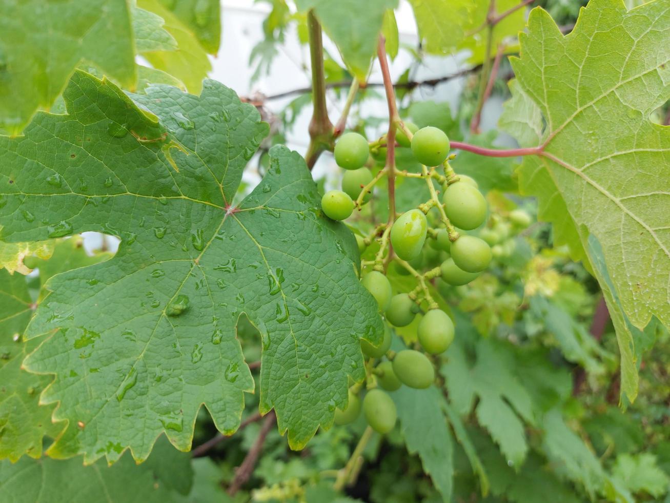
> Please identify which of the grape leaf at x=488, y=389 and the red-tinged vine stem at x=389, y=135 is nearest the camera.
the red-tinged vine stem
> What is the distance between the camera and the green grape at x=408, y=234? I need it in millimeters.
161 millimeters
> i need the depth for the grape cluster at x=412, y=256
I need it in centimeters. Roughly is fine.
17 centimeters
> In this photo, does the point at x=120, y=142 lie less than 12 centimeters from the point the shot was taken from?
no
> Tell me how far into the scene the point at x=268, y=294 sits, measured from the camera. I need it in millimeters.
162 millimeters
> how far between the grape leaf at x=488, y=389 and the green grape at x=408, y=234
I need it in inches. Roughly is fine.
7 inches
